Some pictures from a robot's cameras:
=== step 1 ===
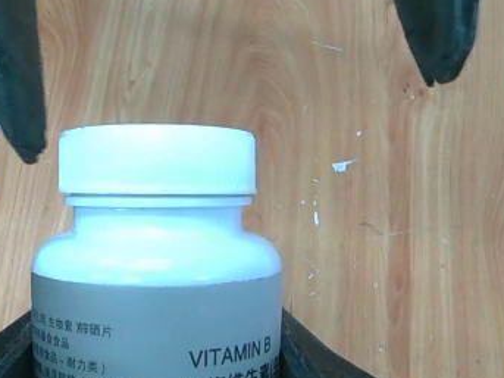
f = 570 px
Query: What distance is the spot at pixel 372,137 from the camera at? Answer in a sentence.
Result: The camera is separated from the spot at pixel 372,137 by 40.1 centimetres.
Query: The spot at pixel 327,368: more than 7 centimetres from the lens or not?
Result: Yes
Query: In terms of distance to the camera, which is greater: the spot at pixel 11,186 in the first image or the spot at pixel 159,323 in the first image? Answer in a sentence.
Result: In terms of distance to the camera, between the spot at pixel 11,186 in the first image and the spot at pixel 159,323 in the first image the larger belongs to the spot at pixel 11,186 in the first image.
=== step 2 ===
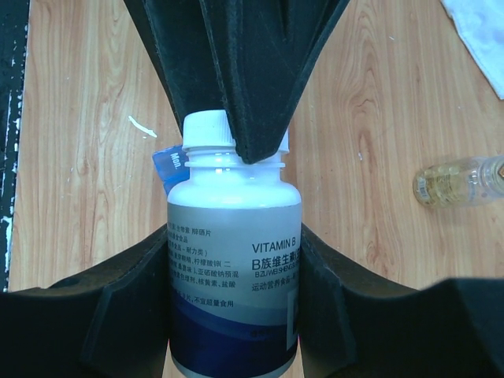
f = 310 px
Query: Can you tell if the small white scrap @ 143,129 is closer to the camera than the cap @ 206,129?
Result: No
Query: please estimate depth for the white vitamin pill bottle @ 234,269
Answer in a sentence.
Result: Along the camera's viewing axis, the white vitamin pill bottle @ 234,269 is 9.3 centimetres out.
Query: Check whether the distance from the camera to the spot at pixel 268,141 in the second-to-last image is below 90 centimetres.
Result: Yes
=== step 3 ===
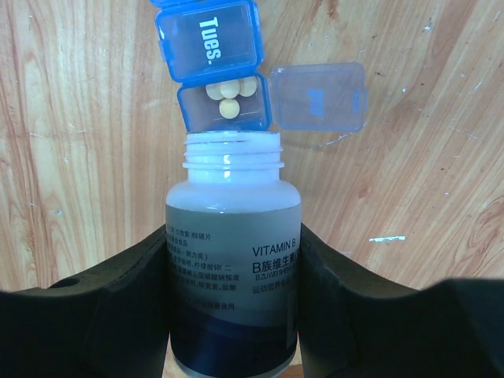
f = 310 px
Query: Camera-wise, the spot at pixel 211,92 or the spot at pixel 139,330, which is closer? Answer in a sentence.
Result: In the comparison between the spot at pixel 211,92 and the spot at pixel 139,330, the closer to the camera is the spot at pixel 139,330.
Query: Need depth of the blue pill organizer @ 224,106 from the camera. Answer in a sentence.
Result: The photo places the blue pill organizer @ 224,106 at a depth of 14.9 centimetres.
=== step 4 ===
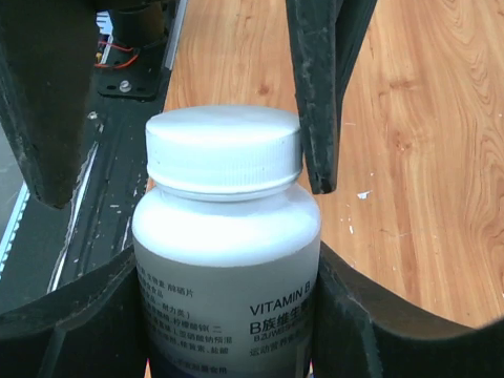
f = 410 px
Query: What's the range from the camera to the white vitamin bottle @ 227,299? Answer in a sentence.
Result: From where the picture was taken, the white vitamin bottle @ 227,299 is about 9.1 centimetres away.
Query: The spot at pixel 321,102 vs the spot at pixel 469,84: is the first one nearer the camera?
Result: Yes
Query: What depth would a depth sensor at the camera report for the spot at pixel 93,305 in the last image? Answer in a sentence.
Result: The spot at pixel 93,305 in the last image appears at a camera distance of 8.5 centimetres.
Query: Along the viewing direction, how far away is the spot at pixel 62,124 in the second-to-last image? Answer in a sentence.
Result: Measured from the camera, the spot at pixel 62,124 in the second-to-last image is 15.6 centimetres away.
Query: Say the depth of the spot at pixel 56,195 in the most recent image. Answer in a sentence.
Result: The camera sees the spot at pixel 56,195 in the most recent image at a depth of 11.8 centimetres.
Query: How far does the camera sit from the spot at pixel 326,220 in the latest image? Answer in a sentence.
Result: The distance between the lens and the spot at pixel 326,220 in the latest image is 41.1 centimetres.
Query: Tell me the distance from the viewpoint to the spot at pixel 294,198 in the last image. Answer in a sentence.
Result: The distance from the camera to the spot at pixel 294,198 in the last image is 9.8 centimetres.
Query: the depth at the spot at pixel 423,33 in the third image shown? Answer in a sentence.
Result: The spot at pixel 423,33 in the third image shown appears at a camera distance of 14.7 centimetres.
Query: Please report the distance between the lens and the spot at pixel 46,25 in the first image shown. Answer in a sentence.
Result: The camera is separated from the spot at pixel 46,25 in the first image shown by 39.7 centimetres.
